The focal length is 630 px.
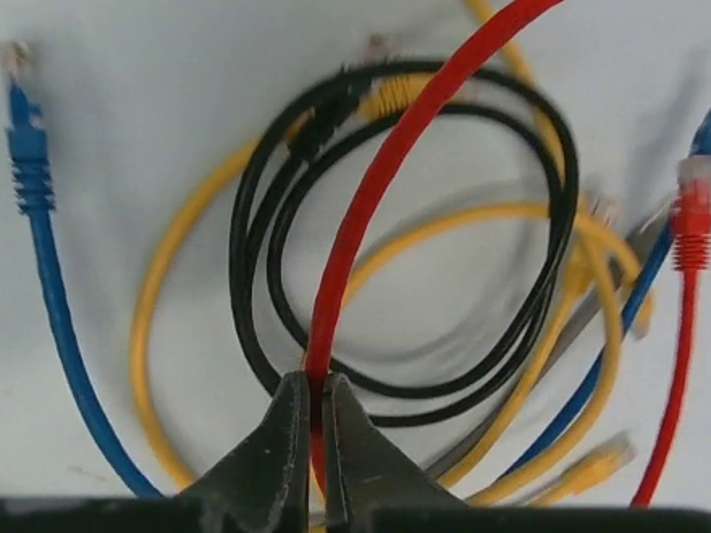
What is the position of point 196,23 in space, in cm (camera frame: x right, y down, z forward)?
(-4.7, -7.1, 18.8)

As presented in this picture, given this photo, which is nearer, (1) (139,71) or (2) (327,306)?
(2) (327,306)

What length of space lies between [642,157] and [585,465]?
166 millimetres

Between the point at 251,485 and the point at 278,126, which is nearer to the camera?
the point at 251,485

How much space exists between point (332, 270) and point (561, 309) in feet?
0.58

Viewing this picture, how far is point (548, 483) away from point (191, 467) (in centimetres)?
20.2

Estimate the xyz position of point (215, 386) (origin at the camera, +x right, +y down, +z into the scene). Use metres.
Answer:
(-0.052, 0.045, 0.229)

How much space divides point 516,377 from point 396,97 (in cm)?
14.5

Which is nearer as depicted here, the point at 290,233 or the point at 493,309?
the point at 290,233

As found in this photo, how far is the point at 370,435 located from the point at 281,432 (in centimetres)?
1.4

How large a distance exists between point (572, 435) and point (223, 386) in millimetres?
174

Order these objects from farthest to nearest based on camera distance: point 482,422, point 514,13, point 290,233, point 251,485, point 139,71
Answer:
point 482,422 → point 290,233 → point 139,71 → point 514,13 → point 251,485

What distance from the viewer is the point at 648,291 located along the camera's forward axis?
30.7cm

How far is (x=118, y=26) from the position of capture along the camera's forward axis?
0.589 ft

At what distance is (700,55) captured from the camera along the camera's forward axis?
283 millimetres

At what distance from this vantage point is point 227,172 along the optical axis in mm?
202

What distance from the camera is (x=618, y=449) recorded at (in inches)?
13.90

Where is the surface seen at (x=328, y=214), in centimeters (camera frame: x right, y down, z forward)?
(-1.0, -1.8, 22.7)

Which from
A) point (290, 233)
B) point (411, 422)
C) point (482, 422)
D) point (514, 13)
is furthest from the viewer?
point (482, 422)

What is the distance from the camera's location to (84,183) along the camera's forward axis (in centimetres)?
18.7

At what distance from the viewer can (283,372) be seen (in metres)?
0.24

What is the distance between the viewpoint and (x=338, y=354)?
248 mm

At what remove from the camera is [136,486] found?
0.20m
